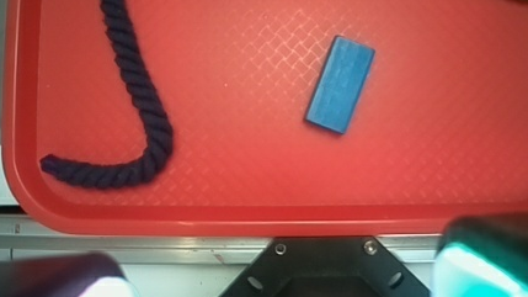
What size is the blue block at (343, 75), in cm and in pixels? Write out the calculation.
Physical size ≈ 6.0 cm
Opposite edges: (324, 127), (356, 43)
Apparent size = √((356 - 324)² + (127 - 43)²) = 90 px
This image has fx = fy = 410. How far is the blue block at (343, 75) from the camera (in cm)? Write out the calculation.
Distance from the camera = focal length · physical size / apparent size = 410 · 6.0 / 90 = 27.3 cm
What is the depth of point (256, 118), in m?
0.28
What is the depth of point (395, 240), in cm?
27.9
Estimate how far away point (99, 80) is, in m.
0.28
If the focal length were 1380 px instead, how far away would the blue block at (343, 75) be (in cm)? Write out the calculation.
Distance from the camera = focal length · physical size / apparent size = 1380 · 6.0 / 90 = 92.0 cm
